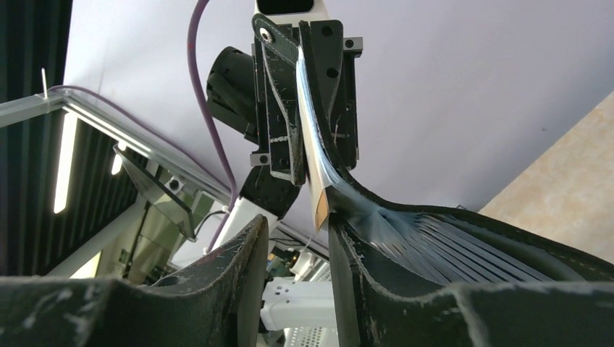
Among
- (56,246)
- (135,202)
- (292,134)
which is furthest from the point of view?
(135,202)

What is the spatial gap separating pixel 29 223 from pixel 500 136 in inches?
142.60

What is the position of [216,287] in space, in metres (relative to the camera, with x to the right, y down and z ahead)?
(-0.019, 0.024, 0.066)

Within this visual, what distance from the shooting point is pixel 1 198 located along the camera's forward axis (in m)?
2.338

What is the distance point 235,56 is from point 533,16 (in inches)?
19.36

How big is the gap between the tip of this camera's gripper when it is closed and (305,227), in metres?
0.648

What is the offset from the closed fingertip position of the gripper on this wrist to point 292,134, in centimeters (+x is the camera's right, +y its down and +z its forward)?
(-0.4, -4.2, 1.6)

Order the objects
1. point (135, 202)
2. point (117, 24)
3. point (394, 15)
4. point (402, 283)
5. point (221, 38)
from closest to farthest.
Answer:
point (402, 283) < point (394, 15) < point (221, 38) < point (117, 24) < point (135, 202)

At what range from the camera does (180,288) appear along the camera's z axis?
0.065 metres

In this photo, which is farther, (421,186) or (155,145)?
(155,145)

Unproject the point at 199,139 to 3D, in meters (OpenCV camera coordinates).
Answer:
(-0.254, -0.086, 0.738)

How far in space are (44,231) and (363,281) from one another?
3.975m

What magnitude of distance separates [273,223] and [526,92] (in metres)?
0.503

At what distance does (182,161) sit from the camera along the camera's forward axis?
2.513ft

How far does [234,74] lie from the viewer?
0.954 feet

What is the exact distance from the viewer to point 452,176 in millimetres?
649

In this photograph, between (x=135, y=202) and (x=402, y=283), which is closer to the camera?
(x=402, y=283)

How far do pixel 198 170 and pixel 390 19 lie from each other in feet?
1.774

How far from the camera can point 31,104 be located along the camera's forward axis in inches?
26.18

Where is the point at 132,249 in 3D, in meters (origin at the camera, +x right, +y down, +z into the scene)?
(-2.626, 1.117, 4.679)

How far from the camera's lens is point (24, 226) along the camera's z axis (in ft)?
8.970

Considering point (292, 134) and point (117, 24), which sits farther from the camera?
point (117, 24)

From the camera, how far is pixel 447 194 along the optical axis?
0.671 metres

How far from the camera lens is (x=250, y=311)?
3.48 inches

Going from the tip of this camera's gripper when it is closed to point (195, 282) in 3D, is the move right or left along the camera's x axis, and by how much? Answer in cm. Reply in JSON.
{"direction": "left", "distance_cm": 2.2}

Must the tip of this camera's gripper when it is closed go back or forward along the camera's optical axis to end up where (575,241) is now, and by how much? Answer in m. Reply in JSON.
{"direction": "forward", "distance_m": 0.249}

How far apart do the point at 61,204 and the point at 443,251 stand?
12.390 ft
